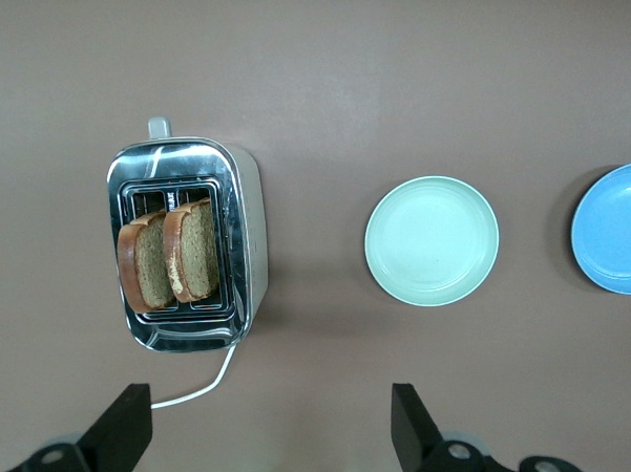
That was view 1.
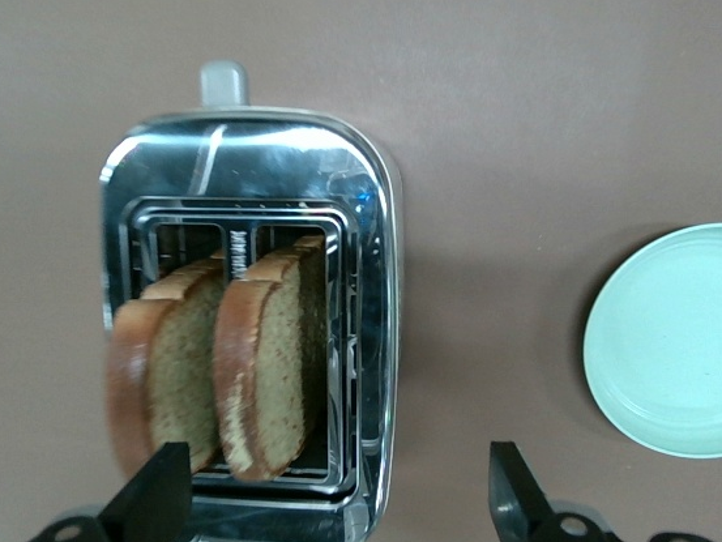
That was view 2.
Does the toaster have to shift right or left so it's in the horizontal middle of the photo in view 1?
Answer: right
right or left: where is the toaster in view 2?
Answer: left
